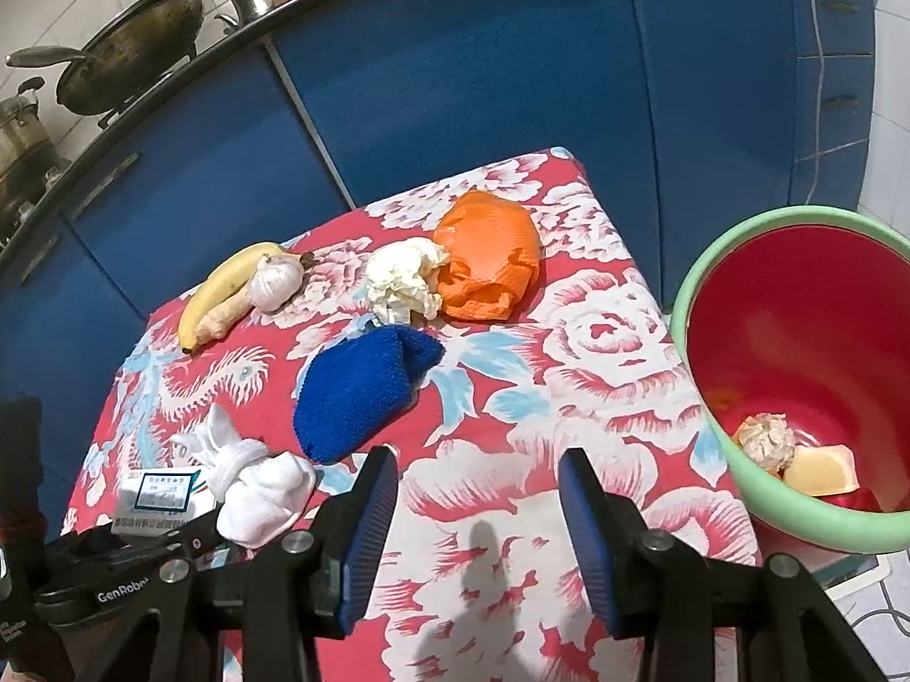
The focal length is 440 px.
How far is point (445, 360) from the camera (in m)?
0.252
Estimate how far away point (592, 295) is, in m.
0.250
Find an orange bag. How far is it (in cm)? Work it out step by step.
Position in the image: (489, 236)
Edges: (450, 256), (539, 253)
Apparent span = sqrt((539 - 450)^2 + (256 - 253)^2) = 89 px
Physical span ≈ 5.4 cm
Distance = focal length * physical span / apparent span = 440 * 5.4 / 89 = 26.7 cm
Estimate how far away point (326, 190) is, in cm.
52.1
